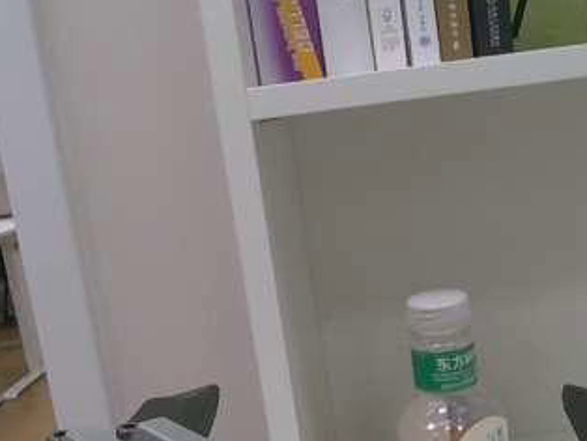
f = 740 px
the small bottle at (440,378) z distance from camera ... 45 centimeters
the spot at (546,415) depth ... 67 centimeters
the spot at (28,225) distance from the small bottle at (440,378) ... 42 centimeters
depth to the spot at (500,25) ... 44 centimeters
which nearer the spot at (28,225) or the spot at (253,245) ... The spot at (253,245)
